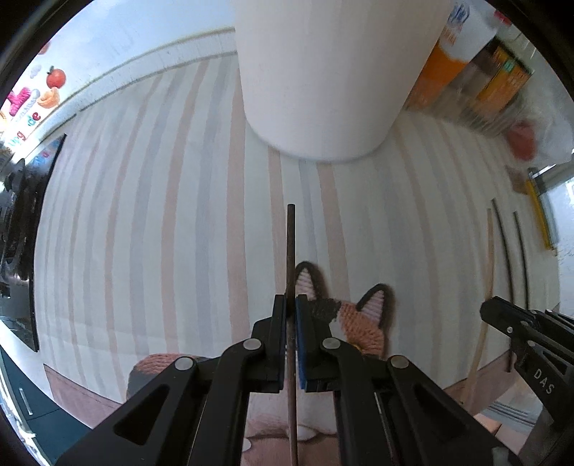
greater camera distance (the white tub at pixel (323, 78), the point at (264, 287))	The point at (264, 287).
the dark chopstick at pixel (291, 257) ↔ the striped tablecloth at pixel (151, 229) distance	143 millimeters.
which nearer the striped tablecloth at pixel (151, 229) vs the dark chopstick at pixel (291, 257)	The dark chopstick.
